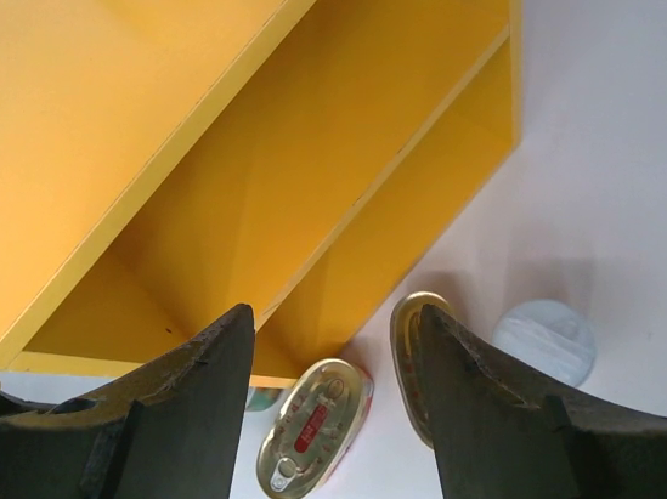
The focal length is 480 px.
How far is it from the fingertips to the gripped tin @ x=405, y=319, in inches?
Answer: 12.3
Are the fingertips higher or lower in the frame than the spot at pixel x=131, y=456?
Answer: higher
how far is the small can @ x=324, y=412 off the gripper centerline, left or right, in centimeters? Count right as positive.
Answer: -1.2
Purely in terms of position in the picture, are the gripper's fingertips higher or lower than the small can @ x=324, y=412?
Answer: higher
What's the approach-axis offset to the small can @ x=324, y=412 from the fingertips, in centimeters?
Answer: 9.0
